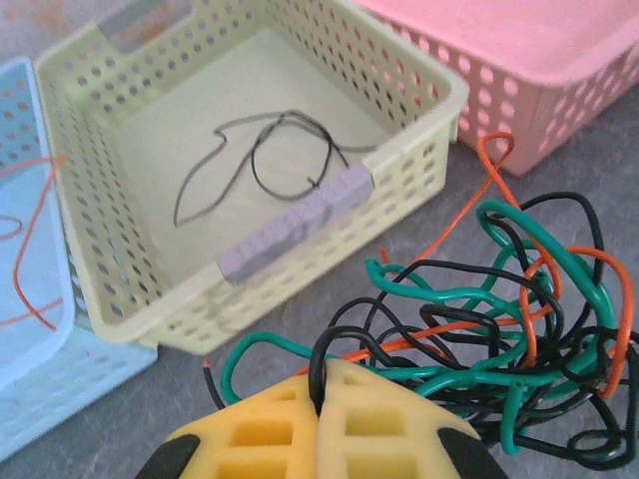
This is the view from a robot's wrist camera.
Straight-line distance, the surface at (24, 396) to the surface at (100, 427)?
About 0.06 m apart.
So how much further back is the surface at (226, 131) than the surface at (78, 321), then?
That's about 0.15 m.
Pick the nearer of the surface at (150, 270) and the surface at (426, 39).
The surface at (426, 39) is closer to the camera.
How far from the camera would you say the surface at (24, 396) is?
0.20 m or so.
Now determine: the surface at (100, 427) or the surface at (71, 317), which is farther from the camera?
The surface at (100, 427) is the farther one.
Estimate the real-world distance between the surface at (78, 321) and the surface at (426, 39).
Approximately 0.23 m.
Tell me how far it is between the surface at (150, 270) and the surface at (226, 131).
That's roughly 0.14 m.
